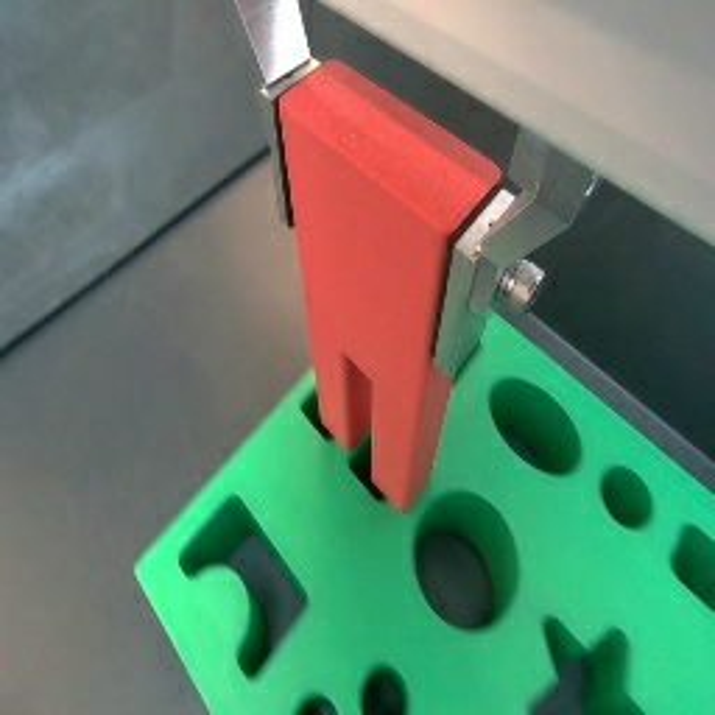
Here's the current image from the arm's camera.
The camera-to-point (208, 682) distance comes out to 0.20 m.
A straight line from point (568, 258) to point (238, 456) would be 0.25 m long.
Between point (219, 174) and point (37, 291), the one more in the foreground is point (37, 291).
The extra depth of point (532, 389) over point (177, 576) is 0.05 m.
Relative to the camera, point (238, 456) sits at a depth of 0.25 m.
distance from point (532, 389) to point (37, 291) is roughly 0.38 m
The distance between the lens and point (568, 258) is 0.31 m.
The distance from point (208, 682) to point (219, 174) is 0.34 m.
